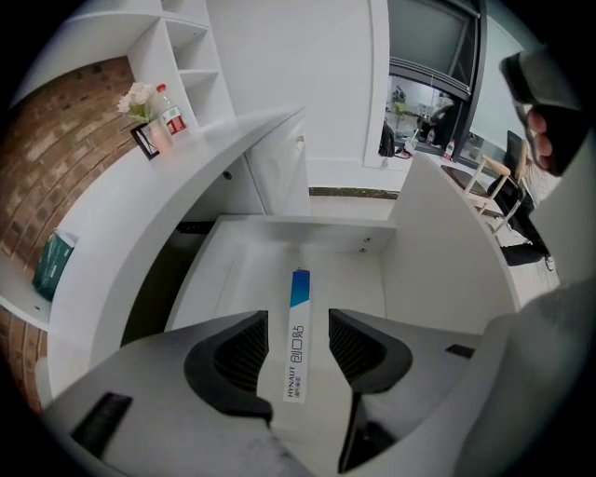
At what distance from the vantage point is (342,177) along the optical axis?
3.741 feet

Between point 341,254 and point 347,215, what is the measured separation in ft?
3.27

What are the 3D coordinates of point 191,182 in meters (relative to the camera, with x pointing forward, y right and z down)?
(0.081, -0.077, -0.040)

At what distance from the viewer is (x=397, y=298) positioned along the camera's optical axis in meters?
0.17

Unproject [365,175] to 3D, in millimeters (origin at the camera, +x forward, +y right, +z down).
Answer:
(1091, 559, -539)

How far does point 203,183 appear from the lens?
0.09 metres

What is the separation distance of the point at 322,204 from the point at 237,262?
3.634 feet

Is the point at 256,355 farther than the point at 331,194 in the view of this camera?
No

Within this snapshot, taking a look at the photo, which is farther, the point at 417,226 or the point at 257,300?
the point at 257,300

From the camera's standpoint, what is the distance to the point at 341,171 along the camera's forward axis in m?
1.10

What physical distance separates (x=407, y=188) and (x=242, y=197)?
25.2 centimetres

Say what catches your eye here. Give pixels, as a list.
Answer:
- slim box [300,287]
- white bench [169,177]

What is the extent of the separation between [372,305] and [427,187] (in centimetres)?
18.9

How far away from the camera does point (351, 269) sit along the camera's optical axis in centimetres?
24.2

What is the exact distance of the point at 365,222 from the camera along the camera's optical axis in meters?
0.20

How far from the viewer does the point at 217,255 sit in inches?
8.73

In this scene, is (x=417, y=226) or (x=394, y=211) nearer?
(x=417, y=226)

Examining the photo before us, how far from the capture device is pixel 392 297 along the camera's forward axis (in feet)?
0.61
